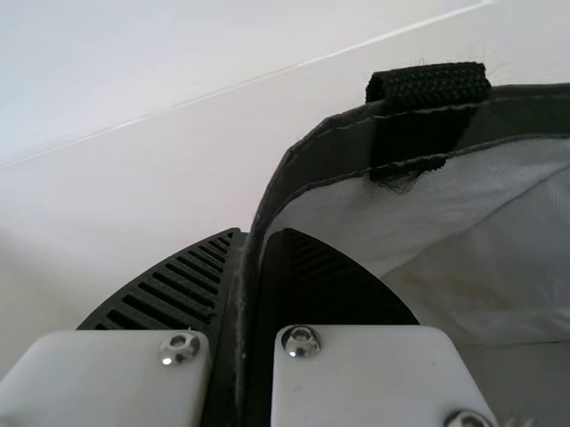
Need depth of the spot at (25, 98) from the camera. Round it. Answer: About 44cm.
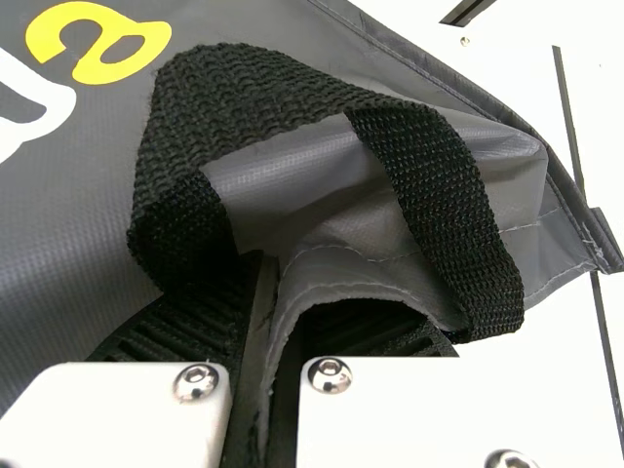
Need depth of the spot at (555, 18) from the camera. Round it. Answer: About 49cm.
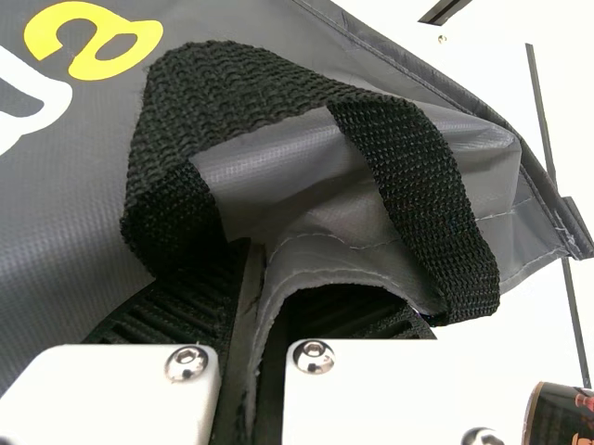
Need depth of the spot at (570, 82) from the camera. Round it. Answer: About 54cm.
